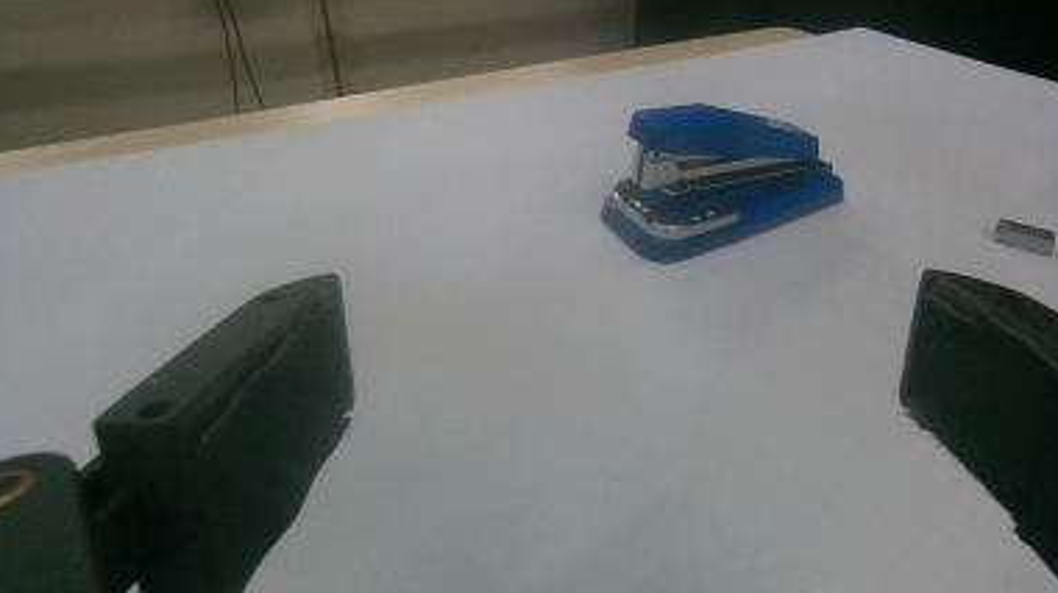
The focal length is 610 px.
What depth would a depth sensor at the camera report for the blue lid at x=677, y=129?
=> Roughly 269 mm.
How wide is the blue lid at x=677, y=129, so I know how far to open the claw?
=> Roughly 22 mm.
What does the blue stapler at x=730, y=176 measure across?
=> Roughly 67 mm.
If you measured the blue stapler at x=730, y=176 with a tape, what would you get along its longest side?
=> Roughly 110 mm.
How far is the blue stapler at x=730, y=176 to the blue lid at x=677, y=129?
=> Roughly 48 mm.
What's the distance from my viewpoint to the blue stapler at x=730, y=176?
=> Roughly 301 mm.
